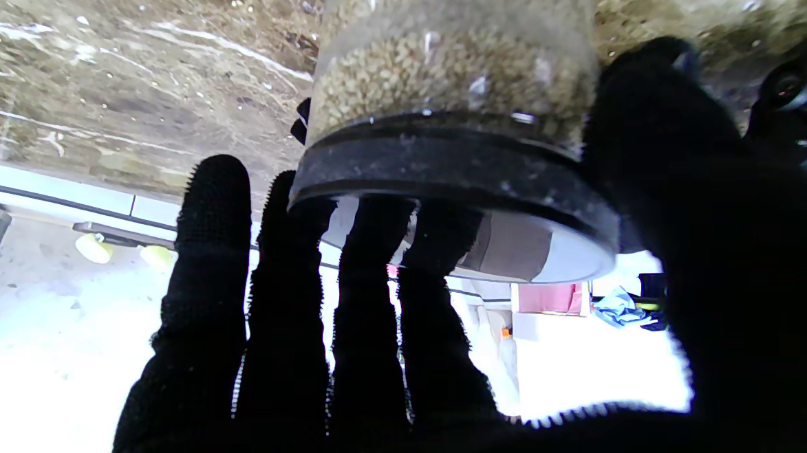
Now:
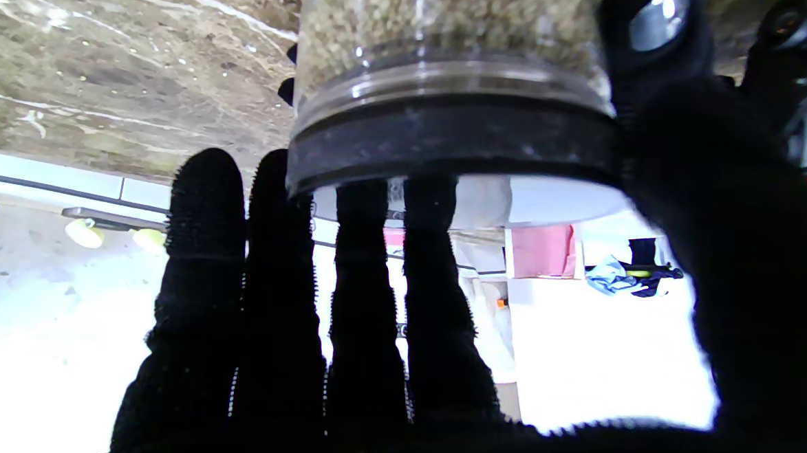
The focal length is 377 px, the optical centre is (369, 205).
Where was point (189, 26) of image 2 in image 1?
[209, 64]
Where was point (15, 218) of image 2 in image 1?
[27, 231]
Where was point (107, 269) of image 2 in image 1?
[113, 284]
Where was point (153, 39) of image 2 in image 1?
[173, 74]
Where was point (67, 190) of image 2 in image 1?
[80, 205]
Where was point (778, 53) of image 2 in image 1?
[780, 115]
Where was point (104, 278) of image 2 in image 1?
[109, 293]
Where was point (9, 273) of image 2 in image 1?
[18, 285]
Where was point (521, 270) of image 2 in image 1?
[526, 304]
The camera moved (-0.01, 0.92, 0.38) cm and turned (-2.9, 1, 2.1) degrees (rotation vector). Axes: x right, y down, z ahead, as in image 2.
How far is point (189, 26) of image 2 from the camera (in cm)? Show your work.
In image 1: (209, 64)
Lens distortion: small
Corrected for the turn = (209, 64) rotated by (2.9, -1, -2.1) degrees = (192, 47)
Parallax in y = 47 - 26 = 21 px
Pixels from centre = 47 - 205 = -158 px
Depth = (focal length × move down - pixels from centre × move ahead) / parallax = (377 × 0.92 - (-158) × 0.38) / 21 = (346.84 - (-60.04)) / 21 = 406.88 / 21 = 19.4 cm
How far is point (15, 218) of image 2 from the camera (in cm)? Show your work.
In image 1: (27, 231)
Lens distortion: small
Corrected for the turn = (27, 231) rotated by (2.9, -1, -2.1) degrees = (17, 225)
Parallax in y = 225 - 218 = 7 px, too small to triangulate
Estimated depth ≈ 47.0 cm
